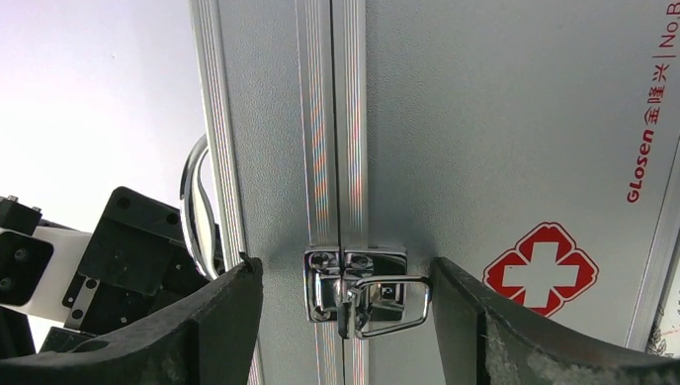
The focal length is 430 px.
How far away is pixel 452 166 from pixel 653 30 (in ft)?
0.242

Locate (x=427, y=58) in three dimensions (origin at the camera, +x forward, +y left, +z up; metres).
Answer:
(0.132, -0.027, 0.041)

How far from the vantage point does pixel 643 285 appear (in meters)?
0.157

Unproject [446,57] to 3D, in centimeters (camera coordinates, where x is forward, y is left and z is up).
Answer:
(13.2, -3.3, 4.1)

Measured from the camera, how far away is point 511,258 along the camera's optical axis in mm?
152

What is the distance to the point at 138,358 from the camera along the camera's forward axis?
0.066 meters

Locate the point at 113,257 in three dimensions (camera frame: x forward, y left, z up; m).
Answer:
(0.283, 0.151, -0.043)

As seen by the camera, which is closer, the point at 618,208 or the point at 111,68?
the point at 618,208

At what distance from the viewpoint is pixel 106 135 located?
840 millimetres

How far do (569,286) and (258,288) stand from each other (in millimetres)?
114

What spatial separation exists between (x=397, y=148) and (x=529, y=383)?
88mm

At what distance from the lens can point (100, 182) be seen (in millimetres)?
876

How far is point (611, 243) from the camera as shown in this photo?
0.507ft

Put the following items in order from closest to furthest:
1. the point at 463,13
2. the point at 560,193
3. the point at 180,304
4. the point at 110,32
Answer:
the point at 180,304, the point at 463,13, the point at 560,193, the point at 110,32

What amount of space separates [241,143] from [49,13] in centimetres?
82.8

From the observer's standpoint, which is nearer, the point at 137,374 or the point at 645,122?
the point at 137,374

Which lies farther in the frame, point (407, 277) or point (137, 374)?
point (407, 277)

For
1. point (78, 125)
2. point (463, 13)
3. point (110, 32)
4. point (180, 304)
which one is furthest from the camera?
point (78, 125)

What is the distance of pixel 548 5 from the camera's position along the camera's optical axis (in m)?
0.128

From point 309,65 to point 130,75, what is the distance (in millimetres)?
784

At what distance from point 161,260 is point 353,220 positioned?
0.202 m

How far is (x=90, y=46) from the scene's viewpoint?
0.774 m

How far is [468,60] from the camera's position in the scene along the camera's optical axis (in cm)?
13.3
